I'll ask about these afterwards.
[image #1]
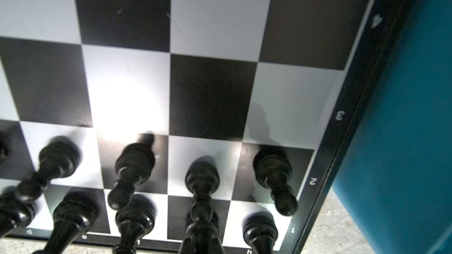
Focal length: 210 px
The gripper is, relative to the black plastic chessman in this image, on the right.
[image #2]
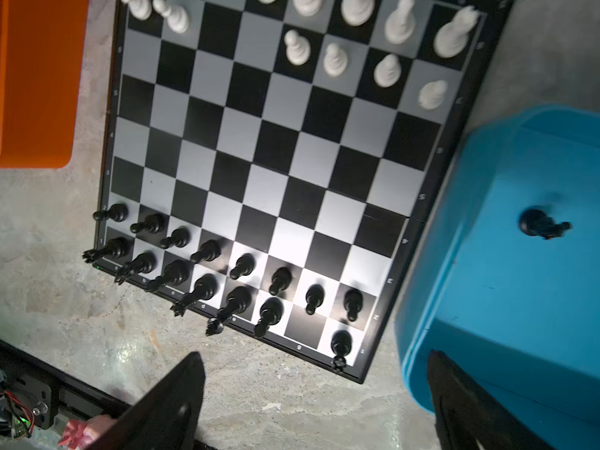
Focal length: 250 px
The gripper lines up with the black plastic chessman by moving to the right.
